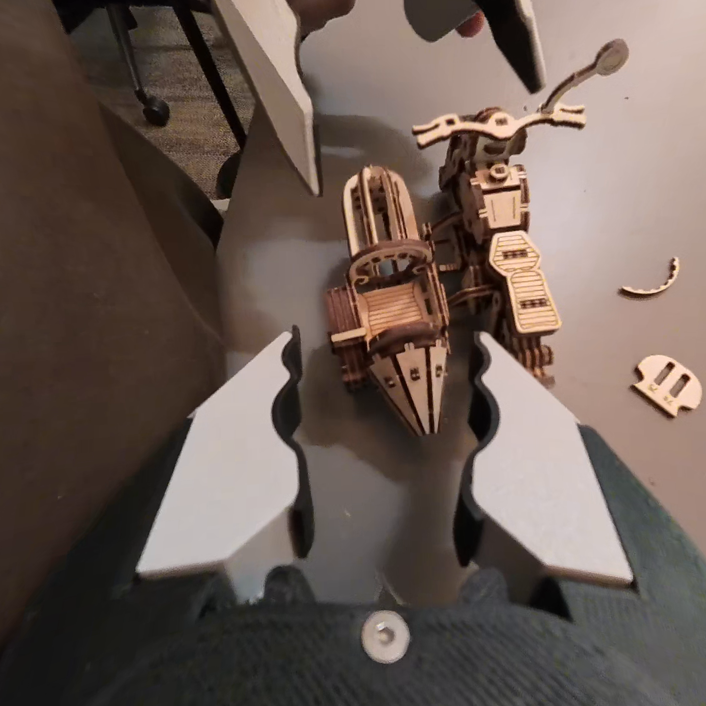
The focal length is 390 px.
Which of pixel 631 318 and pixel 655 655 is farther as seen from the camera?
pixel 631 318

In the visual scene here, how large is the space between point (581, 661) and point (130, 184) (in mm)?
181

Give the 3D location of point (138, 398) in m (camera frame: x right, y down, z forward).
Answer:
(-0.061, 0.014, 0.120)

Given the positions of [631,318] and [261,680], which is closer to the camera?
[261,680]

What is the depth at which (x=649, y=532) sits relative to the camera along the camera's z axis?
61 mm

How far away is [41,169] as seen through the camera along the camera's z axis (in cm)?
11.6

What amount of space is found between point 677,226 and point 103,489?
10.20 inches

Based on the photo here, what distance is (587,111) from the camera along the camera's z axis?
21.5cm

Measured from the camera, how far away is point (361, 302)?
0.482 feet

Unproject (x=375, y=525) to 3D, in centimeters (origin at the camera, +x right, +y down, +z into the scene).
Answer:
(1.0, 7.0, 15.4)

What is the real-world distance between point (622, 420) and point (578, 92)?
0.191 metres

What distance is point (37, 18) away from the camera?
13.2 cm

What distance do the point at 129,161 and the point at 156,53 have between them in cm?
161.7

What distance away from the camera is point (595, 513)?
6.5 centimetres

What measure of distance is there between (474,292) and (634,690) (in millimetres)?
129

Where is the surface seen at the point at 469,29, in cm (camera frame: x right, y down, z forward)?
(6.1, -16.4, 20.1)

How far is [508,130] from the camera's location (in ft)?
0.445

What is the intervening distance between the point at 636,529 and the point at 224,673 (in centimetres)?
6.6

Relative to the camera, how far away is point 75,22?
1292 millimetres

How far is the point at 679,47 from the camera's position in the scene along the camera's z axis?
0.736ft
